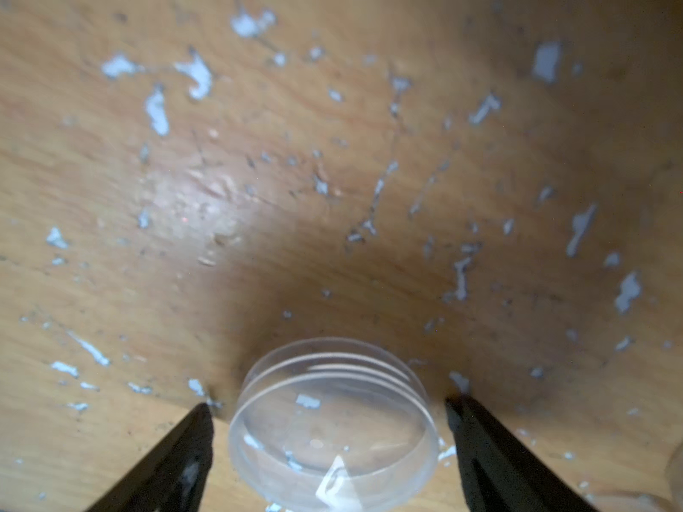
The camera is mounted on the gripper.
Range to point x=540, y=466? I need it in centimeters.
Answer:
It's 7.1 centimeters away.
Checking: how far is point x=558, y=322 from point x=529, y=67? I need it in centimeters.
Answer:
Looks like 6.3 centimeters.
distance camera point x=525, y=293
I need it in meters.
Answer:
Depth: 0.079 meters.
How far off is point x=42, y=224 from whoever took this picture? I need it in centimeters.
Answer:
Around 7.0 centimeters.
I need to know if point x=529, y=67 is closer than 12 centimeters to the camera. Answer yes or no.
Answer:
Yes.
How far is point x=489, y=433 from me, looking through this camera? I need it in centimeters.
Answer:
Somewhere near 8.2 centimeters.
